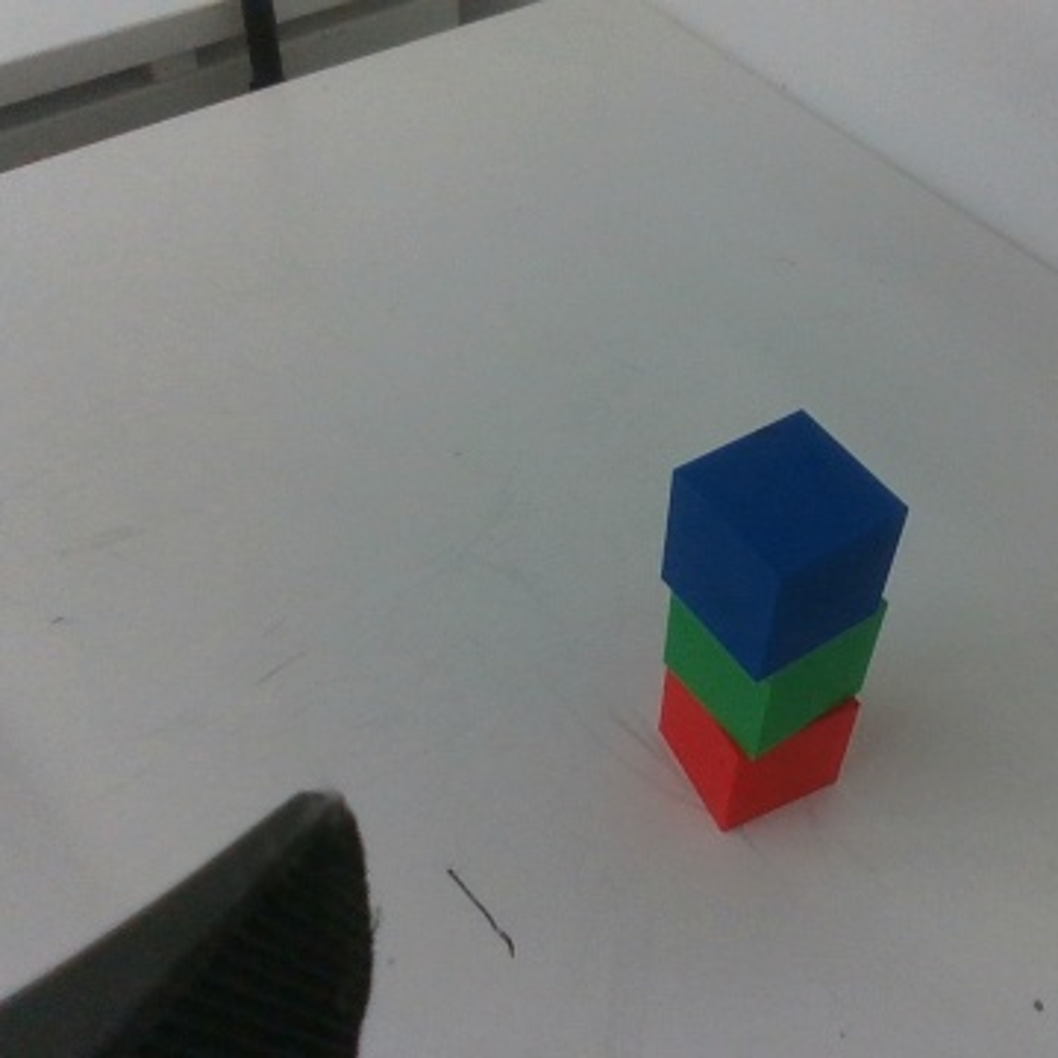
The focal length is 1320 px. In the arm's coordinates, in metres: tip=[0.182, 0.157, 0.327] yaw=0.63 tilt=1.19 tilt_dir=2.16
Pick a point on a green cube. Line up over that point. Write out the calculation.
Green cube: at (768, 706)
Going straight down, the gripper lands: below the image
Gap right in the image ≈ 0.038 m
Gap up in the image ≈ 0.210 m
Image right, in the arm's axes = (cos(yaw), sin(yaw)) = (cos(0.63), sin(0.63)) = (0.808, 0.589)
Image up, in the arm's axes = (-sin(yaw), cos(yaw)) = (-0.589, 0.808)
Move = gap right × image right + gap up × image up = 0.038 × (0.808, 0.589) + 0.210 × (-0.589, 0.808) = (-0.093, 0.192) m
Goal = tip + move = (0.182, 0.157) + (-0.093, 0.192) = (0.089, 0.349) m
Length of the move = √((-0.093)² + 0.192²) = 0.213 m
Lined up already (within 0.02 m)? 0.213 ≥ 0.02, so no
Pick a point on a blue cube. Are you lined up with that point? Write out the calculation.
Blue cube: at (786, 518)
Going straight down, the gripper lands: below the image
Gap right in the image ≈ 0.033 m
Gap up in the image ≈ 0.221 m
Image right, in the arm's axes = (cos(yaw), sin(yaw)) = (cos(0.63), sin(0.63)) = (0.808, 0.589)
Image up, in the arm's axes = (-sin(yaw), cos(yaw)) = (-0.589, 0.808)
Move = gap right × image right + gap up × image up = 0.033 × (0.808, 0.589) + 0.221 × (-0.589, 0.808) = (-0.104, 0.198) m
Goal = tip + move = (0.182, 0.157) + (-0.104, 0.198) = (0.078, 0.355) m
Length of the move = √((-0.104)² + 0.198²) = 0.224 m
Lined up (within 0.02 m)? 0.224 ≥ 0.02, so no
